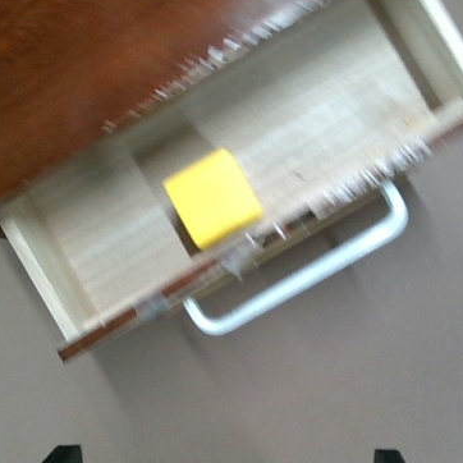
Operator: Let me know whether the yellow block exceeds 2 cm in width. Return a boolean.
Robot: True
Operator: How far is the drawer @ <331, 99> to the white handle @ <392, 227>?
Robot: The distance of the drawer @ <331, 99> from the white handle @ <392, 227> is about 11.0 cm.
